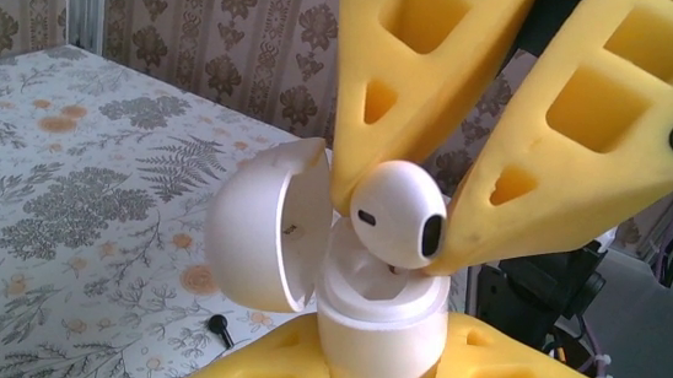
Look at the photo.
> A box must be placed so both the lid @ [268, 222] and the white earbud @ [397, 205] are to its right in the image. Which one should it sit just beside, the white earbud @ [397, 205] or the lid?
The lid
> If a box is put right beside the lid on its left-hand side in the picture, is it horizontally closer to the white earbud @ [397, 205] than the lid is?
No
